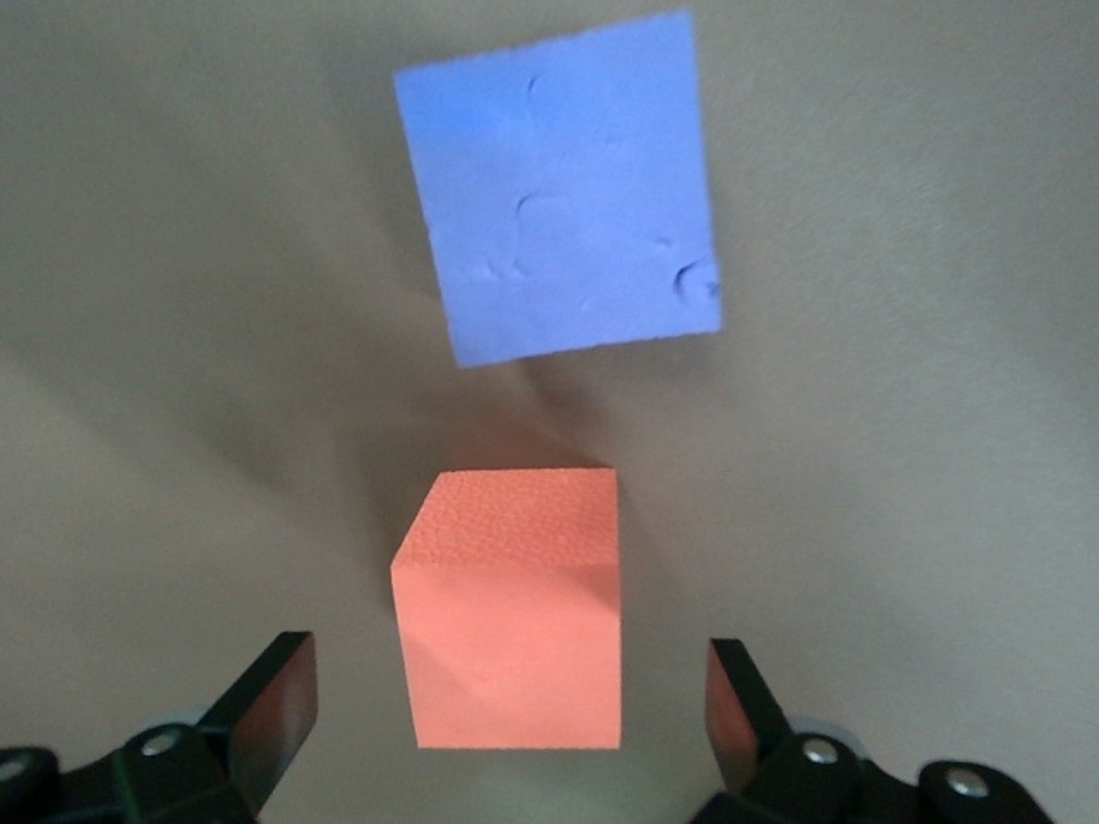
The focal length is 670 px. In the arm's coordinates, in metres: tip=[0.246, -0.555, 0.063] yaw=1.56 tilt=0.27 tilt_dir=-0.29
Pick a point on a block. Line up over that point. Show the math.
Block: at (505, 565)
Where the gripper would land: (513, 666)
Gap right in the picture ≈ -0.001 m
Gap up in the picture ≈ 0.027 m
Picture right, in the arm's axes = (cos(yaw), sin(yaw)) = (cos(1.56), sin(1.56)) = (0.011, 1.000)
Picture up, in the arm's axes = (-sin(yaw), cos(yaw)) = (-1.000, 0.011)
Move = gap right × picture right + gap up × picture up = -0.001 × (0.011, 1.000) + 0.027 × (-1.000, 0.011) = (-0.027, -0.001) m
Target = tip + move = (0.246, -0.555) + (-0.027, -0.001) = (0.219, -0.556) m
Length of the move = √((-0.027)² + (-0.001)²) = 0.027 m
Lined up to begin with (within 0.02 m)? 0.027 ≥ 0.02, so no
